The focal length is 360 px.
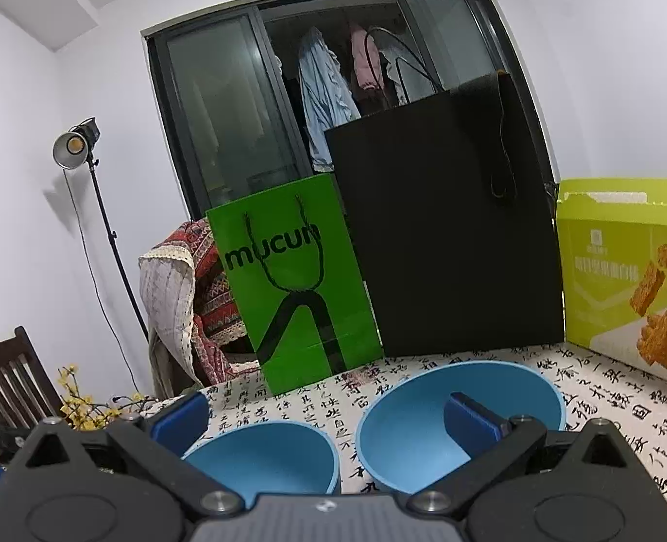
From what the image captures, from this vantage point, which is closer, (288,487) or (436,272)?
(288,487)

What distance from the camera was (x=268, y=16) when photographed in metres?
1.864

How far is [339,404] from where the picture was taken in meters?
0.423

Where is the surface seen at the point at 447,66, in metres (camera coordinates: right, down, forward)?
(0.740, -1.361, 2.024)

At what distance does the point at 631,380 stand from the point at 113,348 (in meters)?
1.996

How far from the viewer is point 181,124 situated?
69.89 inches

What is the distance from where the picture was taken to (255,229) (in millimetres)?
461

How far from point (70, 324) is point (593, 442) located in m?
1.757

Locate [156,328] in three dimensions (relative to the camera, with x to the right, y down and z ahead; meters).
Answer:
(-0.533, 0.163, 0.986)

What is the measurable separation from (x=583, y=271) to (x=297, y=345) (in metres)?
0.379

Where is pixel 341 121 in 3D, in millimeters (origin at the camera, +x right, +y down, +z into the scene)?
(61, -1067, 2425)

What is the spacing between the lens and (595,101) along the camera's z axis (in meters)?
1.901

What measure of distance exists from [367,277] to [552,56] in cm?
279.7

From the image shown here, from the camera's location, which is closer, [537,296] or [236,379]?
[537,296]

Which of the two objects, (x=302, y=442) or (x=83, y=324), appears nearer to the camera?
(x=302, y=442)

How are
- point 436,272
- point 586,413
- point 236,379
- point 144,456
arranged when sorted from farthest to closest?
point 236,379, point 436,272, point 586,413, point 144,456

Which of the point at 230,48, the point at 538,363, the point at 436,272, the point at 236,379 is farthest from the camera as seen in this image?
the point at 230,48

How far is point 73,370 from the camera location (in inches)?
17.13

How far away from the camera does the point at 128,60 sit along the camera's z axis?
1585 mm

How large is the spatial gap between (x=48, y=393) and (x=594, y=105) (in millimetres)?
3478

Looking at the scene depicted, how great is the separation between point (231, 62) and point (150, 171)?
31.37 inches

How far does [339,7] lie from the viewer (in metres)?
1.992

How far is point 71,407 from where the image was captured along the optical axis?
392mm
